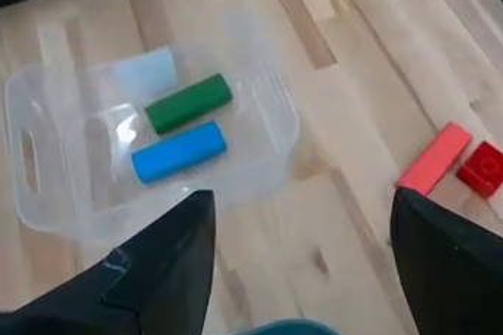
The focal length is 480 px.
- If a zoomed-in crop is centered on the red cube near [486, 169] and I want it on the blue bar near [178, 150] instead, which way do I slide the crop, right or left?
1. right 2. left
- 2
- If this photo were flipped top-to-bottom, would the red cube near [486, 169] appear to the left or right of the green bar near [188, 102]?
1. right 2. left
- 1
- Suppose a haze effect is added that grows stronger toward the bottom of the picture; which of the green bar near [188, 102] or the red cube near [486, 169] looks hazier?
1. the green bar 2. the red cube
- 2
